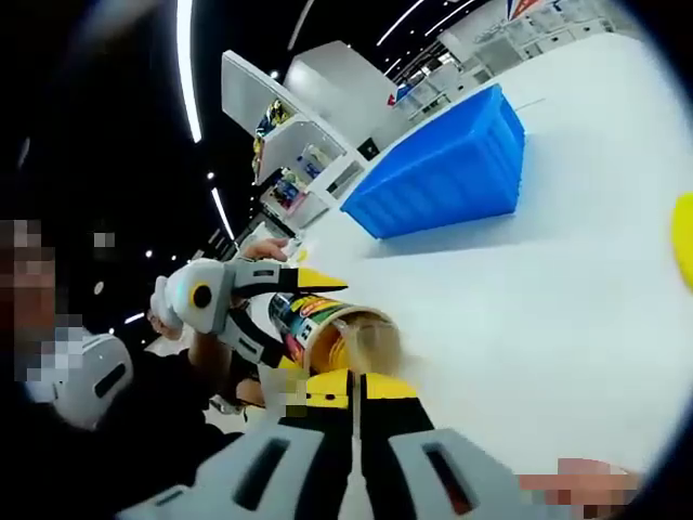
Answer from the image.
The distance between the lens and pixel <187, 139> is 85 in.
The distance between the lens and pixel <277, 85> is 40 in.
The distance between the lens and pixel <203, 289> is 7 in.
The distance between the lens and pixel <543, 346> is 3 in.
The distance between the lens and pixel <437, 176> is 7 in.
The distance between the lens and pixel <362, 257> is 14 in.
